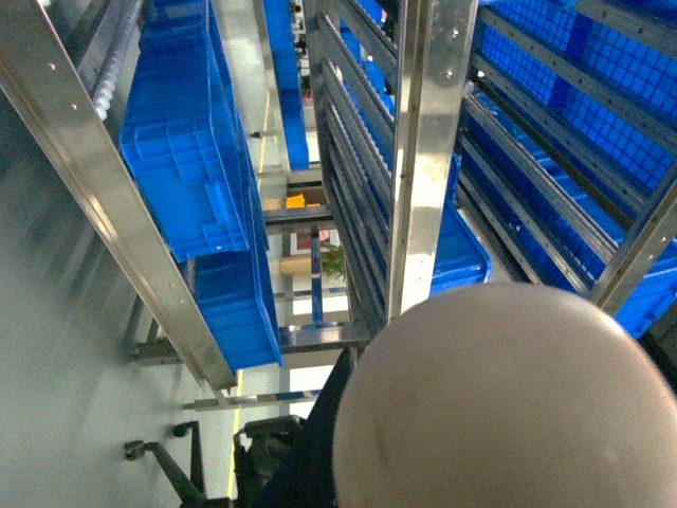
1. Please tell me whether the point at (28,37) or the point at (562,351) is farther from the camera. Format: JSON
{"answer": "point at (28,37)"}
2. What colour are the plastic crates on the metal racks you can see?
The plastic crates are blue.
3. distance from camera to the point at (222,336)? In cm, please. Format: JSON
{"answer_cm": 120}
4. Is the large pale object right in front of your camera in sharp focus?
No, it's blurry
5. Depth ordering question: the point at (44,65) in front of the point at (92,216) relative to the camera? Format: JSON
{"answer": true}
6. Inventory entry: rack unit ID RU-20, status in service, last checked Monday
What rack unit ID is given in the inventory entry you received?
RU-20
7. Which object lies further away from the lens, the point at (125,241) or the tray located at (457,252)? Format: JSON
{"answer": "tray located at (457,252)"}
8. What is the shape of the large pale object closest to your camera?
Rounded, like a dome
